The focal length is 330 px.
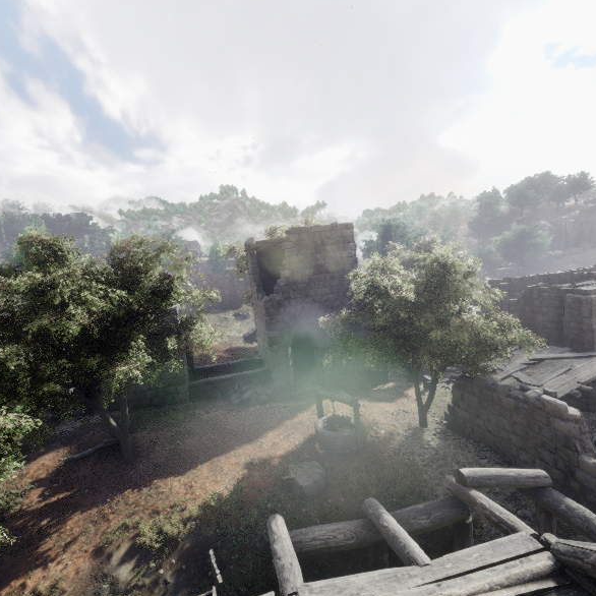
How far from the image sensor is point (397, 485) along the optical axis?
10.7 metres

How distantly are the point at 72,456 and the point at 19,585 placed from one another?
508 centimetres

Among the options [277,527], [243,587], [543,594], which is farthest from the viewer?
[243,587]

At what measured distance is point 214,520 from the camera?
31.1 ft

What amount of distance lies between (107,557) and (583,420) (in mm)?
13617

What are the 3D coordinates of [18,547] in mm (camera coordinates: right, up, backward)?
(-7826, -6985, -9296)

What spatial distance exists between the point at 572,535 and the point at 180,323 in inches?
568

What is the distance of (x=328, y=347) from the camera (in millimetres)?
19724

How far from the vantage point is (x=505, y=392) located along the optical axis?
11066mm

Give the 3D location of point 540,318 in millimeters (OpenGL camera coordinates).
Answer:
(14755, -1254, -19860)

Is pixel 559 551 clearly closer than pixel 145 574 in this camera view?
Yes

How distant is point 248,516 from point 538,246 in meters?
86.5

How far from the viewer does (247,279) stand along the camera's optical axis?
206 feet

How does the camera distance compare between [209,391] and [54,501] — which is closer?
[54,501]

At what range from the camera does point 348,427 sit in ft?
45.8

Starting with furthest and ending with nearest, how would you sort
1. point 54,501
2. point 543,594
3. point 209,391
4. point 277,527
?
1. point 209,391
2. point 54,501
3. point 277,527
4. point 543,594

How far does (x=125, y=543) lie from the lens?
911 centimetres

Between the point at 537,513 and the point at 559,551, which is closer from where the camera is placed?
the point at 559,551

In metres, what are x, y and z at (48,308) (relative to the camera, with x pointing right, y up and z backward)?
(-6.74, -0.28, -8.78)

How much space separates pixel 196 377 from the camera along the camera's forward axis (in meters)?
21.4

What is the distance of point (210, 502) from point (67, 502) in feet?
15.8

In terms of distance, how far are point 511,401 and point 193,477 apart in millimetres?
10973

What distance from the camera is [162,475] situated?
1133 cm
